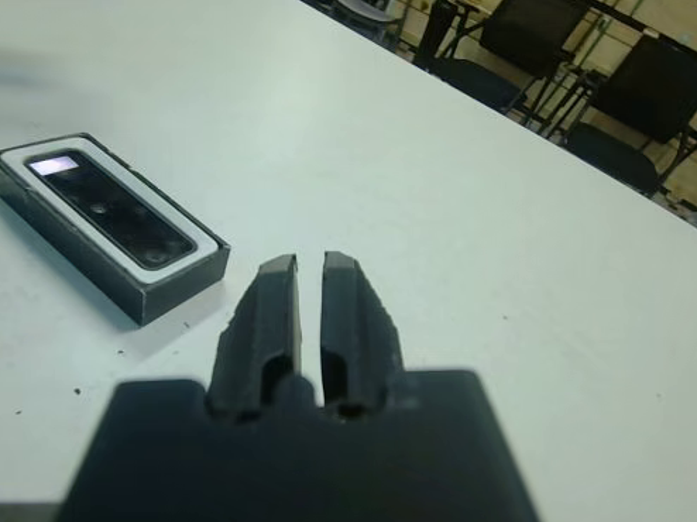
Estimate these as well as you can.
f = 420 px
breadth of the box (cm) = 5.3
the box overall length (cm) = 10.7
